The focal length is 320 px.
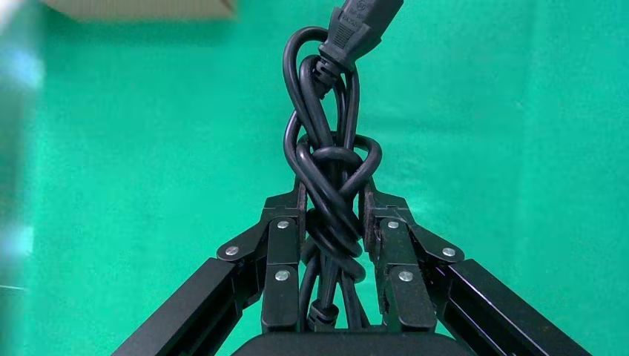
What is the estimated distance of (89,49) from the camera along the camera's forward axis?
327 mm

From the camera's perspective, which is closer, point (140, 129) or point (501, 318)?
point (501, 318)

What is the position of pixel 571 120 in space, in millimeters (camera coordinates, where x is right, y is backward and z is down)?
(227, -283, -54)

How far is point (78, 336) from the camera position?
336mm

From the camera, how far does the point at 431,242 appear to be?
116 mm

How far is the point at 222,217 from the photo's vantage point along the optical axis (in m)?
0.318

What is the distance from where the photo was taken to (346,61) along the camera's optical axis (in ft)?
0.469

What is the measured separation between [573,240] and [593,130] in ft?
0.325

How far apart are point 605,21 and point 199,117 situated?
0.376 m

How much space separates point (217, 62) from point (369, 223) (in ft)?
0.825

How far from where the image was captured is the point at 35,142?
1.102ft

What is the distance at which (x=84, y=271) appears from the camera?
0.333 metres

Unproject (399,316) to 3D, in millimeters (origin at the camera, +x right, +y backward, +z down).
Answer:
(21, -82, 34)

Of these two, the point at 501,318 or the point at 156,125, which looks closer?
the point at 501,318

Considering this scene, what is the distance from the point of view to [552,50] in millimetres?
283

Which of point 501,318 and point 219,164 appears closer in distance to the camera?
point 501,318

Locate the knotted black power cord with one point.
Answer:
(330, 156)

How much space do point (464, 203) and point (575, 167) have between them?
3.96 inches
